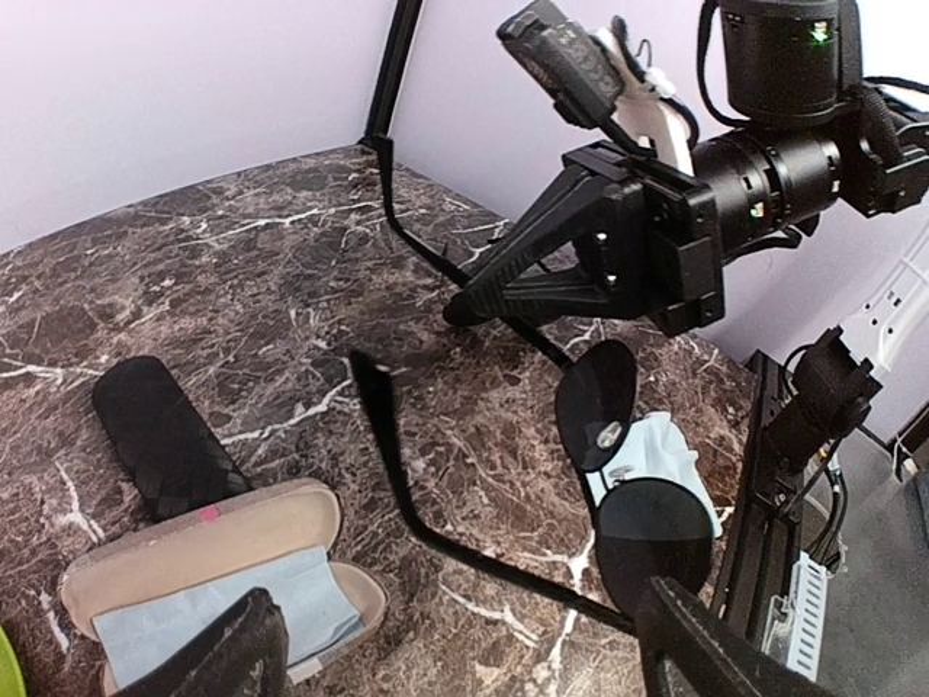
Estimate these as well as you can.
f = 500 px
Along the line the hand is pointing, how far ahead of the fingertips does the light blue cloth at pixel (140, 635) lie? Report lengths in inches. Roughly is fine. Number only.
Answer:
2
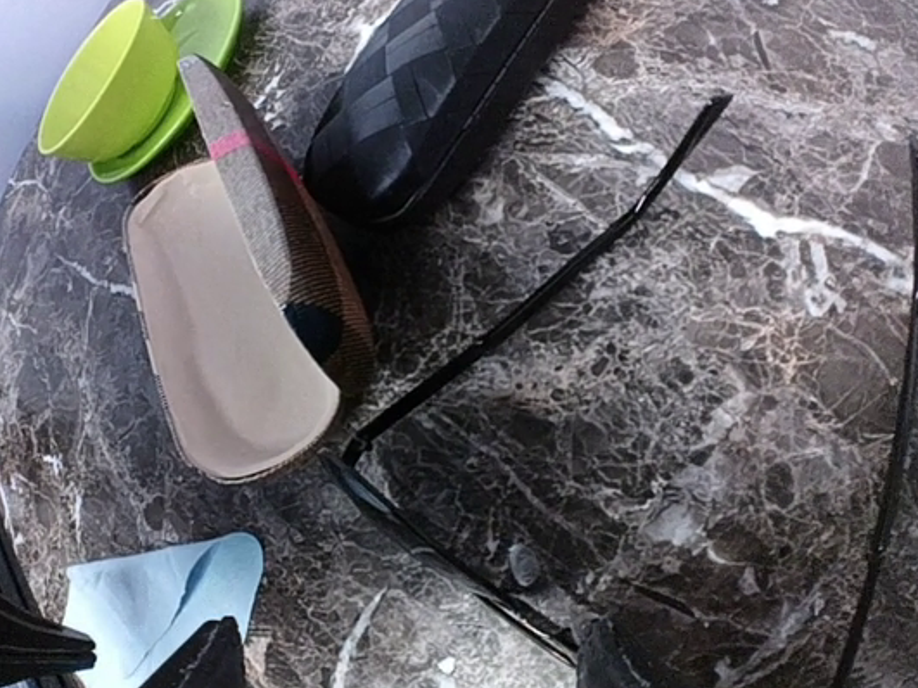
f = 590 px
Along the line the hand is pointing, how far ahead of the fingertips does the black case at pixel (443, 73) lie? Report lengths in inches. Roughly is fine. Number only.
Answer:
5
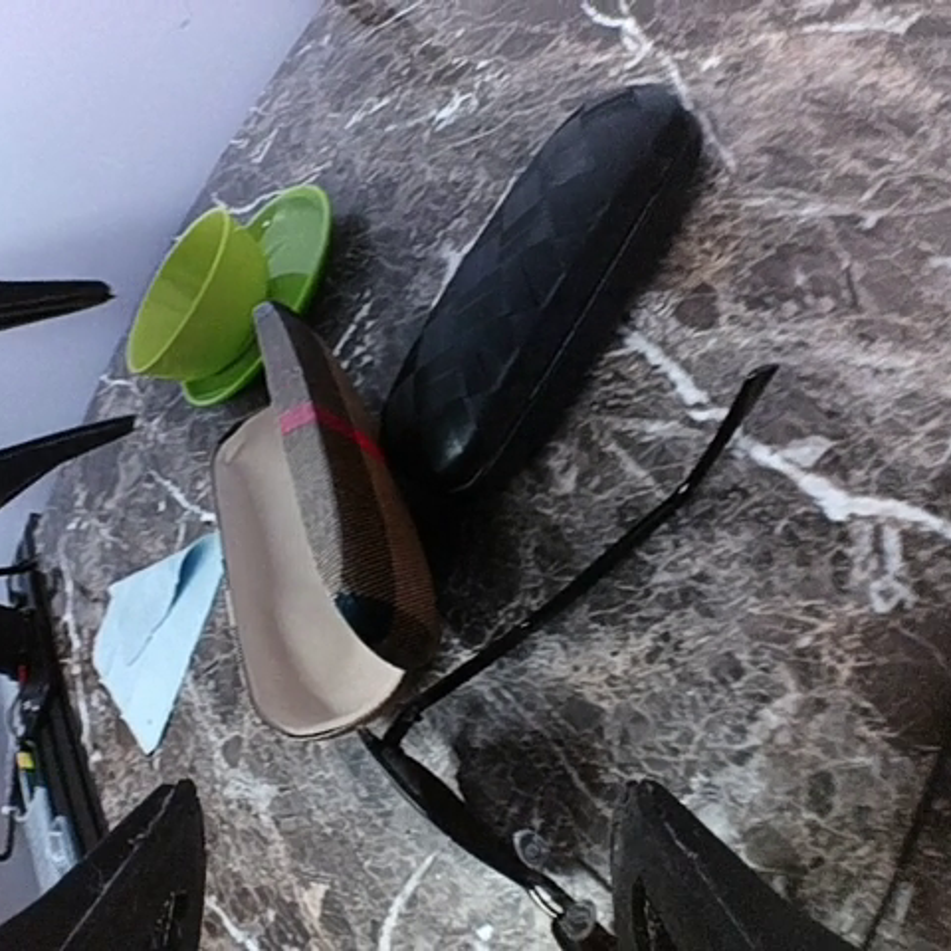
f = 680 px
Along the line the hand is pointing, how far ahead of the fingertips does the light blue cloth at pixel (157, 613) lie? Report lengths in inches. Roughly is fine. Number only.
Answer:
9
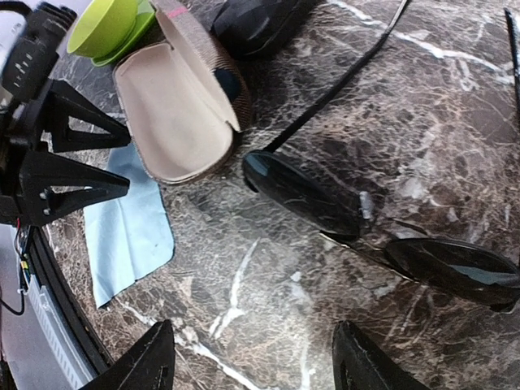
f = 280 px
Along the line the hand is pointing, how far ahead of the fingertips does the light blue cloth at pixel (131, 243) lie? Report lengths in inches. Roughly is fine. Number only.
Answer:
5
